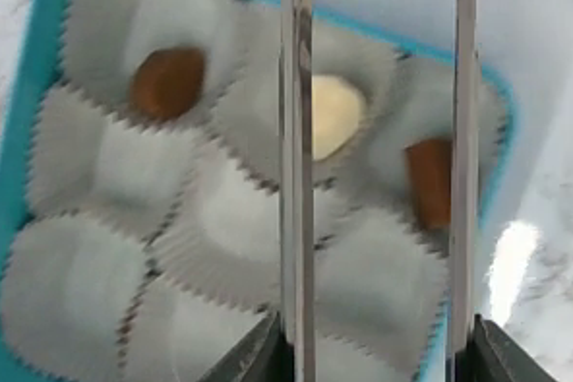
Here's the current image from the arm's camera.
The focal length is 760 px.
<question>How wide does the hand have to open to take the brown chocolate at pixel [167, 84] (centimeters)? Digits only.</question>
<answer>2.9</answer>
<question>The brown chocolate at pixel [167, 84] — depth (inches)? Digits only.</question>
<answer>12.0</answer>
